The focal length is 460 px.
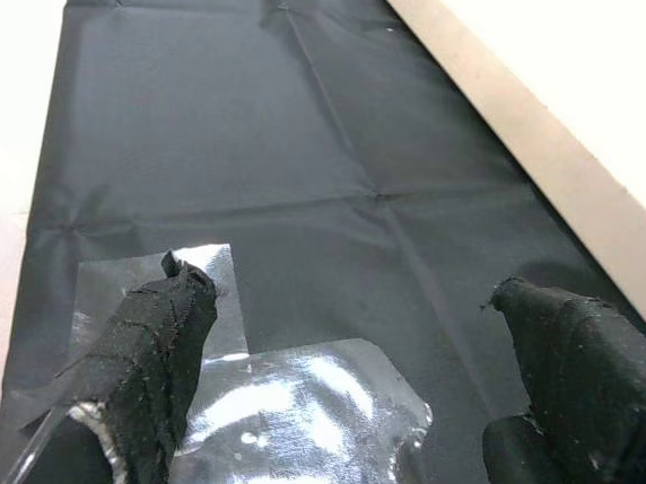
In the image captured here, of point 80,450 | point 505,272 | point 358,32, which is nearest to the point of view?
point 80,450

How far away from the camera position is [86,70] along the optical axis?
0.926ft

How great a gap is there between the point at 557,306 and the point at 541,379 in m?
0.014

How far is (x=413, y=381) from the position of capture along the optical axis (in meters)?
0.189

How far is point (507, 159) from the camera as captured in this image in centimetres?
30.0

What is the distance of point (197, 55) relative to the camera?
12.24 inches

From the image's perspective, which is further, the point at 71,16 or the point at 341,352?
the point at 71,16

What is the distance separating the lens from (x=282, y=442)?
0.166m

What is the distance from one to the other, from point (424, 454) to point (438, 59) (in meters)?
0.287

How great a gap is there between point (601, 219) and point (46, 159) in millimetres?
286

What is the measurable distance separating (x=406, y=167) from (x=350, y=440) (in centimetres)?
16.7

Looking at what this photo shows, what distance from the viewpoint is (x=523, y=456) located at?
3.27 inches

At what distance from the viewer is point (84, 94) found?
27.0 centimetres

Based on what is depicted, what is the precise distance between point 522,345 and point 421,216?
0.166 metres

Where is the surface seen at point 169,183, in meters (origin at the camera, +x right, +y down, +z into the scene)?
(-0.080, -0.031, 0.243)

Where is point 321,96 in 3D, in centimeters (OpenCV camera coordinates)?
(-0.1, -9.8, 31.0)

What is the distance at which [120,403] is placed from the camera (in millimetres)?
62

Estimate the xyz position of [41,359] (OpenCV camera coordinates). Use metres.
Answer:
(-0.105, 0.044, 0.173)

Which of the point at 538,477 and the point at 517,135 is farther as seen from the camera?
the point at 517,135

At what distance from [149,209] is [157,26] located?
165mm

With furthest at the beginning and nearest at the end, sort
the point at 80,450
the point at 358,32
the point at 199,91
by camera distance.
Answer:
the point at 358,32 > the point at 199,91 > the point at 80,450

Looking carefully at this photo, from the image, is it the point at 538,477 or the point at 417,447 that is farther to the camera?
the point at 417,447

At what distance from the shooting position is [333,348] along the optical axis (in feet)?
0.635
